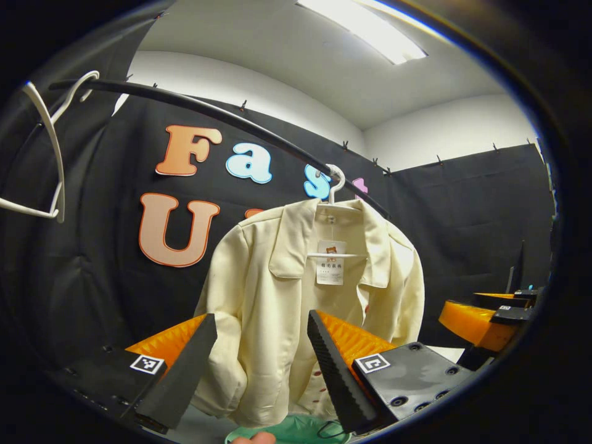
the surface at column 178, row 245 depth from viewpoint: 65.2 centimeters
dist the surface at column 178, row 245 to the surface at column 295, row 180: 65.1 centimeters
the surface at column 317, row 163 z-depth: 34.4 centimeters
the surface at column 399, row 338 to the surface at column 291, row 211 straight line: 37.5 centimeters
